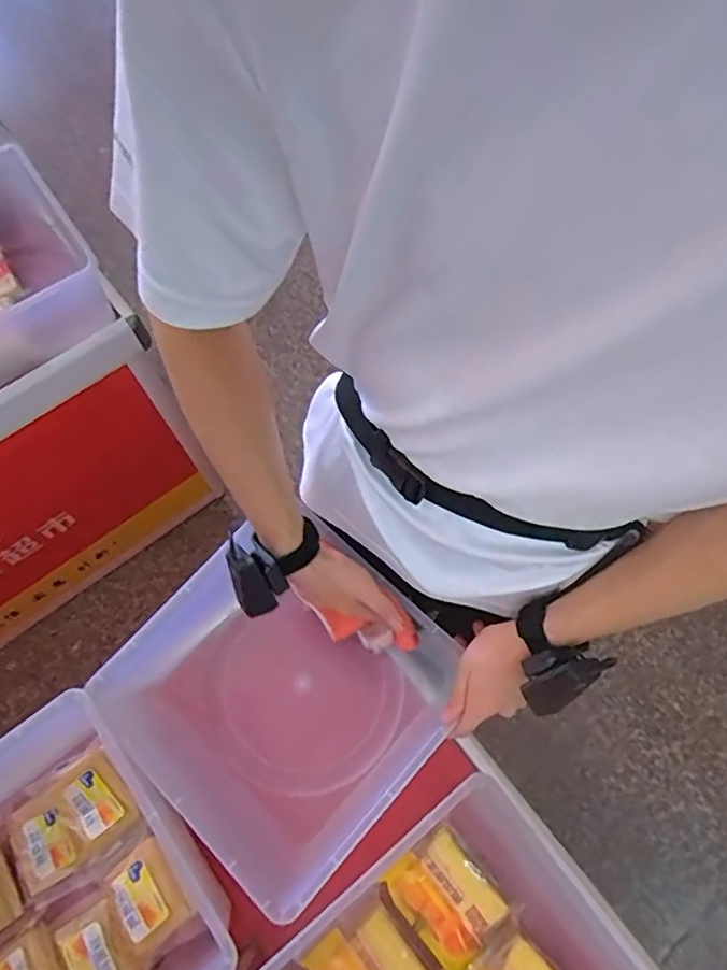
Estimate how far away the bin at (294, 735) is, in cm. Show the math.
Edges: (188, 825), (411, 603)
Real size ~ 34.6 cm
Size in the image = sqrt((411 - 188)**2 + (825 - 603)**2) = 315 px
Focal length ~ 600 px
Depth = focal length * real size / size in the image = 600 * 34.6 / 315 = 65.9 cm
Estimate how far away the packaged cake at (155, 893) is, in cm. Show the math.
Edges: (151, 834), (146, 967)
Real size ~ 13.1 cm
Size in the image = sqrt((151 - 146)**2 + (967 - 834)**2) = 133 px
Depth = focal length * real size / size in the image = 600 * 13.1 / 133 = 59.1 cm
